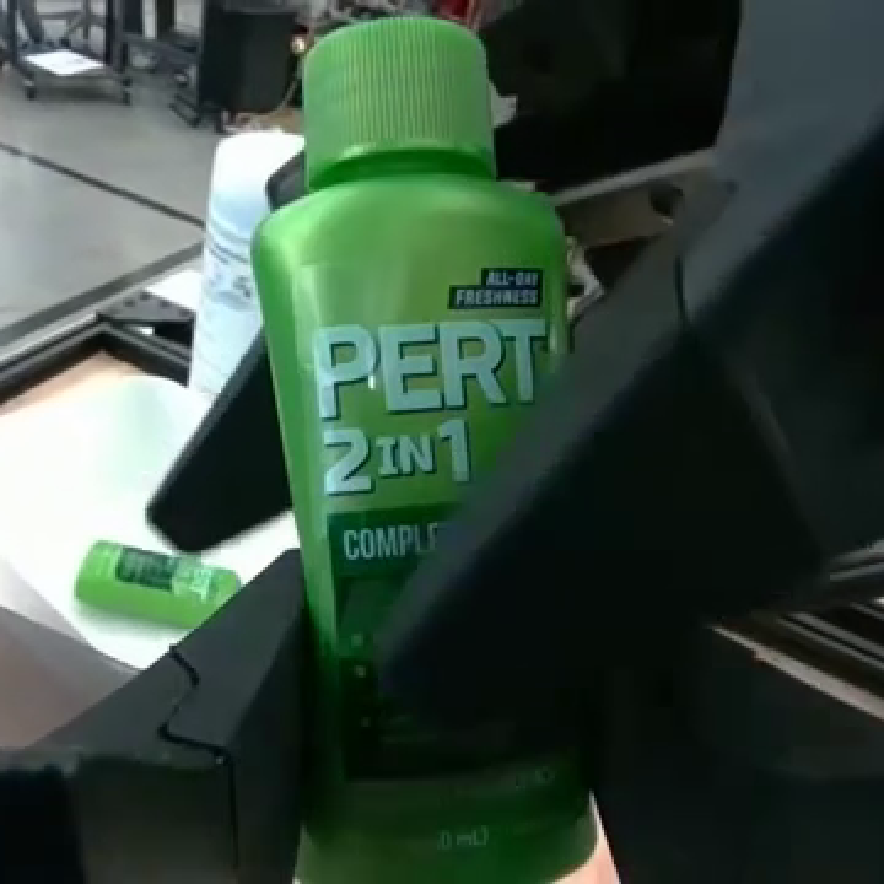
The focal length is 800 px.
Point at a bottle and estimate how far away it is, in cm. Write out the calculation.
Position in the image: (251, 155)
Edges: (202, 392), (261, 133)
Span in the image = sqrt((261 - 202)**2 + (392 - 133)**2) = 266 px
Real span ~ 14.7 cm
Depth = focal length * real span / span in the image = 800 * 14.7 / 266 = 44.2 cm
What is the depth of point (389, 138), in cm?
8.4
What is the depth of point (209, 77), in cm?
366.8
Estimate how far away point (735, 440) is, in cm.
6.0
